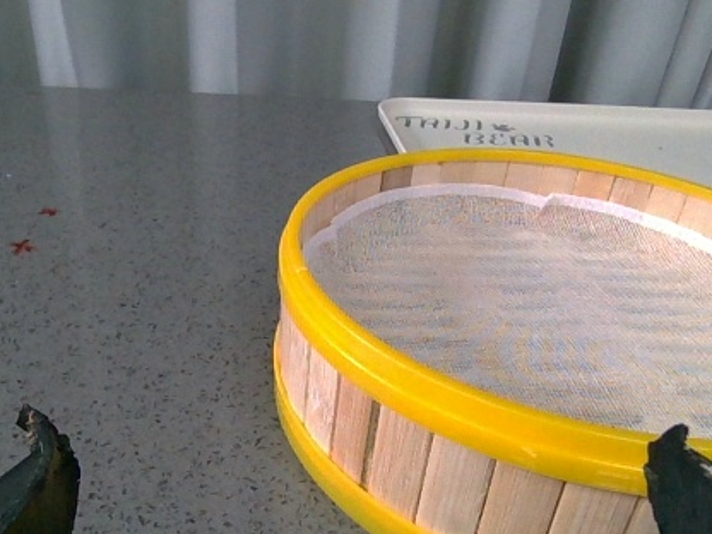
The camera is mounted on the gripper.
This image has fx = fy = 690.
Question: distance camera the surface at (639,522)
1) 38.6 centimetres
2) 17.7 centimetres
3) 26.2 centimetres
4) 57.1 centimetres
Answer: 2) 17.7 centimetres

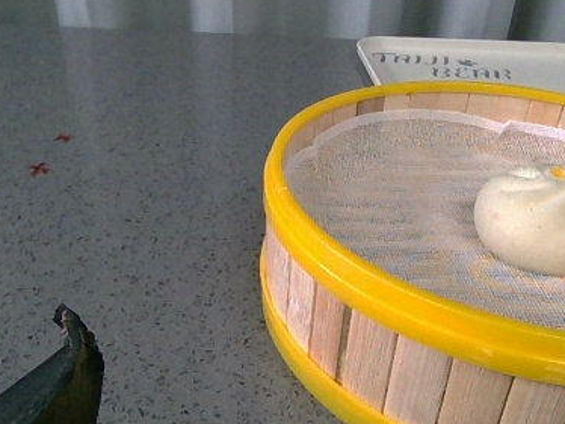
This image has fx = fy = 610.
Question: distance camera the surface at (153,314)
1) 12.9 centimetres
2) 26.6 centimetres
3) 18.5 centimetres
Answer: 2) 26.6 centimetres

